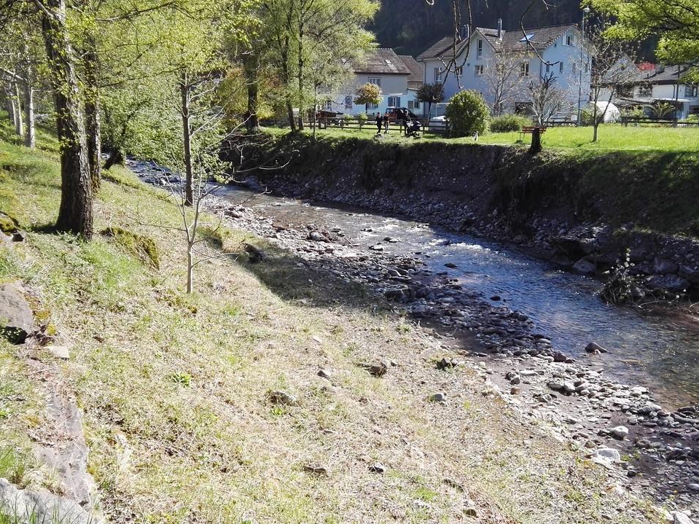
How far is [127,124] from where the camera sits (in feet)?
69.9

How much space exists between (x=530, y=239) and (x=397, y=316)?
10.9 meters

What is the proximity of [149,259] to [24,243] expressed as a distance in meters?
2.65

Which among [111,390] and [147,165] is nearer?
[111,390]

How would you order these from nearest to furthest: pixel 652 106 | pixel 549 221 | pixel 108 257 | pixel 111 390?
pixel 111 390 → pixel 108 257 → pixel 549 221 → pixel 652 106

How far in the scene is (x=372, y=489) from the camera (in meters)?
6.35

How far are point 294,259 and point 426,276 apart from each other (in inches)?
168

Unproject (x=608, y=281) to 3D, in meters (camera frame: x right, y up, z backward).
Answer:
(8.04, -0.61, -17.76)

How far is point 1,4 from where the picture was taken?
35.9 feet

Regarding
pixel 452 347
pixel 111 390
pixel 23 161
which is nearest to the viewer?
pixel 111 390

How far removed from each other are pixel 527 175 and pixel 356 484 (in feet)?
69.5

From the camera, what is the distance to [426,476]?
688cm

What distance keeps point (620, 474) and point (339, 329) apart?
6169 millimetres

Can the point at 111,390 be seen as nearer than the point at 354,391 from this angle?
Yes

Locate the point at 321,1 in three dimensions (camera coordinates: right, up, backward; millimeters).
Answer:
(-1853, 17228, -38586)

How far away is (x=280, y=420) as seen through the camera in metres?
7.47

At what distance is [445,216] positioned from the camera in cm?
2773

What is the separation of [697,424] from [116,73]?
17441 millimetres

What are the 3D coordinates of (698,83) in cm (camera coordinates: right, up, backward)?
(1370, 701, -2230)

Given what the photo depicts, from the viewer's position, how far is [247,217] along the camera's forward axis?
2635 cm

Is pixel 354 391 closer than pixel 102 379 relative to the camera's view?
No

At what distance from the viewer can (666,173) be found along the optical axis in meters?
21.0

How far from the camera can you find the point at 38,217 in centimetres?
1238
